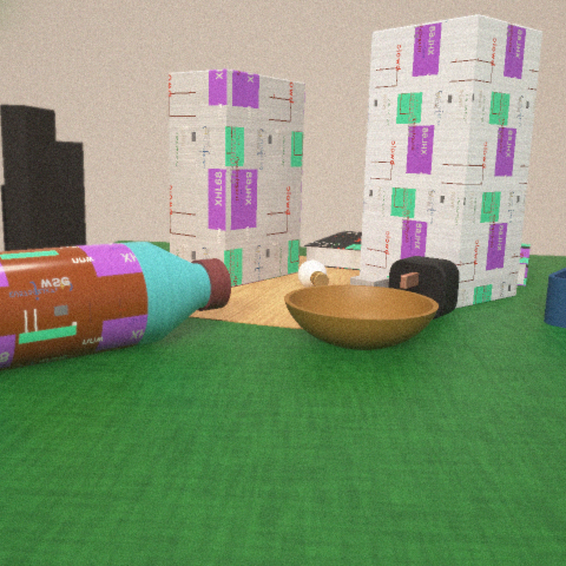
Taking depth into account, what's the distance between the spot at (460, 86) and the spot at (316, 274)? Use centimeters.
About 16.5 cm
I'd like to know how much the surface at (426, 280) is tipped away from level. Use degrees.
About 90 deg
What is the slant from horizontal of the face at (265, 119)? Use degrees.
About 90 deg
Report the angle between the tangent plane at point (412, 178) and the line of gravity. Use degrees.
About 0 deg
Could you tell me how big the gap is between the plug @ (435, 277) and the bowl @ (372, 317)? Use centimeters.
About 1.0 cm
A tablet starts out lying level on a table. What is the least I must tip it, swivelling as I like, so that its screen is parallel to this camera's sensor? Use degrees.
About 79 deg
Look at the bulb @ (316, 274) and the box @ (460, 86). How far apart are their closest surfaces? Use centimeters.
About 3.0 cm
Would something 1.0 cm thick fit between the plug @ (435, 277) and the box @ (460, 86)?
Yes
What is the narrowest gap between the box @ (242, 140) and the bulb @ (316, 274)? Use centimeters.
About 3.6 cm
